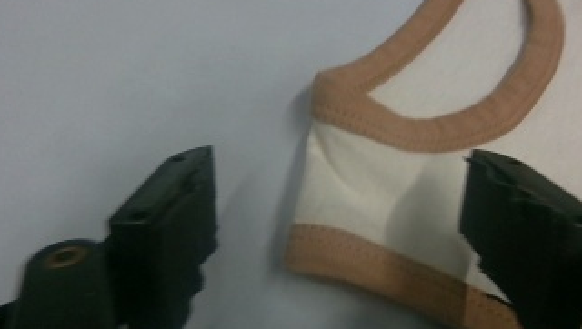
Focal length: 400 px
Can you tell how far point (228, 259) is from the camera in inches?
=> ~4.1 inches.
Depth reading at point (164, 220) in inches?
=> ~2.6 inches.
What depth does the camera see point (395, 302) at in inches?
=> ~3.9 inches.
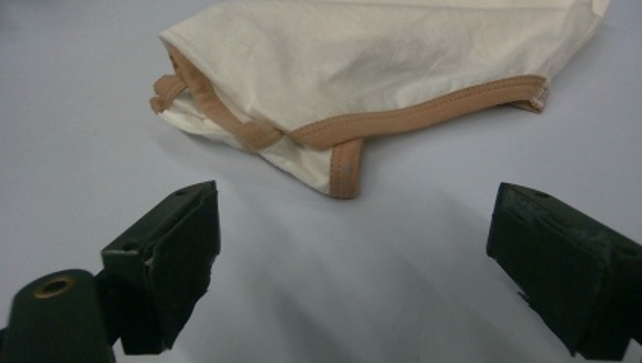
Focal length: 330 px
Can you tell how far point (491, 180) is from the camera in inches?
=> ~5.5 inches.
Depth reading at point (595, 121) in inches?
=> ~6.1 inches.
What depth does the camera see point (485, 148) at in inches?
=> ~5.9 inches.
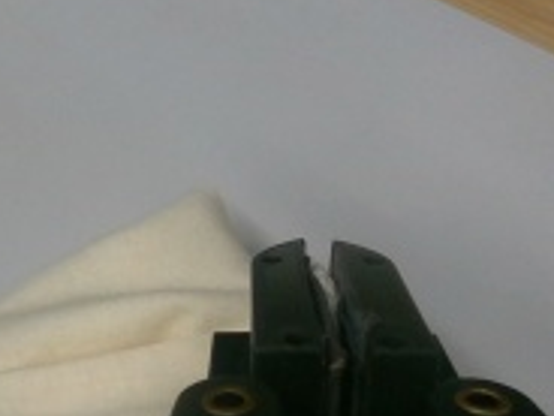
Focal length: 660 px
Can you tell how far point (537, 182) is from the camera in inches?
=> ~7.3 inches.
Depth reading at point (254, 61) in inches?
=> ~8.9 inches.
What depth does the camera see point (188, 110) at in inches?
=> ~8.4 inches.
